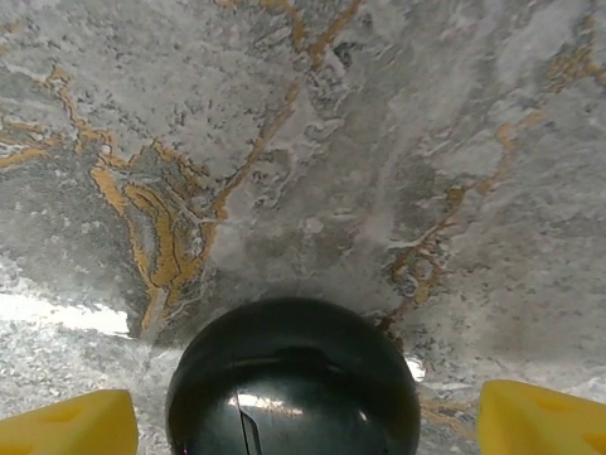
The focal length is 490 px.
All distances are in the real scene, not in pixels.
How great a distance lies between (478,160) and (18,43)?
86 millimetres

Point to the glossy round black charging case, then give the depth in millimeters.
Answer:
(294, 410), 87 millimeters

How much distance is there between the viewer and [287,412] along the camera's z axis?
3.42 inches

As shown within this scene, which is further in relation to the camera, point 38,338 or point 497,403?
point 38,338

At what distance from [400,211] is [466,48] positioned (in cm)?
3.1

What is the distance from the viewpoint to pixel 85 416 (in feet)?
0.258

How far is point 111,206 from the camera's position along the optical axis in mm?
96

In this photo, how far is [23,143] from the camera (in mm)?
93

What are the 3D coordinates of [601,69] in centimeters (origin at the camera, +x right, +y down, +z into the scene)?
(5.1, -2.7, 8.4)

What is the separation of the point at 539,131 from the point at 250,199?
54 millimetres

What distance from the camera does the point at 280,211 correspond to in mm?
95

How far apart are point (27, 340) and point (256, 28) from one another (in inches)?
3.27

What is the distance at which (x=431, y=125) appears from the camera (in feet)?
0.290

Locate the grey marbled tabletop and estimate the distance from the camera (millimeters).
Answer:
(59,311), 105 millimeters

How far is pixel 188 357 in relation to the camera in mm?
93

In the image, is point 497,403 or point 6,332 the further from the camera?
point 6,332

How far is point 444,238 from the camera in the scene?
0.096 m

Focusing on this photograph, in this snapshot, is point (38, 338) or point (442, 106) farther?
point (38, 338)

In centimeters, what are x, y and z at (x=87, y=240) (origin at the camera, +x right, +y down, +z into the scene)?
(-4.4, 0.3, 9.9)
